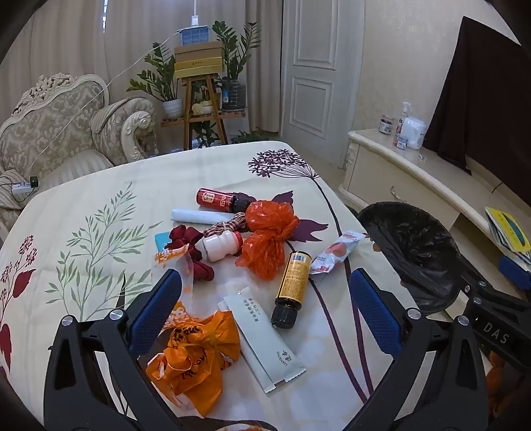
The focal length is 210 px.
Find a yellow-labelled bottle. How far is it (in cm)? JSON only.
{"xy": [293, 288], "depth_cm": 16.2}
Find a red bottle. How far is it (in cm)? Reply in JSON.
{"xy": [219, 201], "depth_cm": 25.5}
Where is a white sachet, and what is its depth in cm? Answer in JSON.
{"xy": [265, 338], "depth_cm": 14.0}
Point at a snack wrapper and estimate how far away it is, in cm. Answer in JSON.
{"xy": [335, 252], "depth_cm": 19.1}
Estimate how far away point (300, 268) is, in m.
0.177
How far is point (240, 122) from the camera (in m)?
1.912
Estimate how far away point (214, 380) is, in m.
0.106
